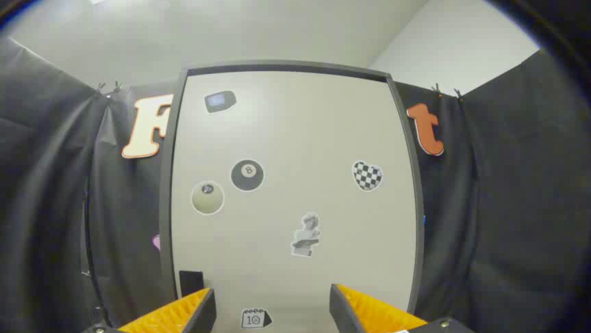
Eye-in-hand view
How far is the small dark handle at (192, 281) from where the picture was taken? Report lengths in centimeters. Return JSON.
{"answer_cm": 22.7}
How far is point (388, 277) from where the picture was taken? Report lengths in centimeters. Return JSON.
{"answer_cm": 27.2}
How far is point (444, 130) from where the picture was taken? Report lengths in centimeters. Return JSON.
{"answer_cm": 91.1}
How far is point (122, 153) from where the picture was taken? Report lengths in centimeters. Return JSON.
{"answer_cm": 70.7}
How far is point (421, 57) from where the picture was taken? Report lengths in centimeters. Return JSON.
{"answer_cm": 132.6}
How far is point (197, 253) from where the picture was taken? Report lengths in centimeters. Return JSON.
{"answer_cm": 24.7}
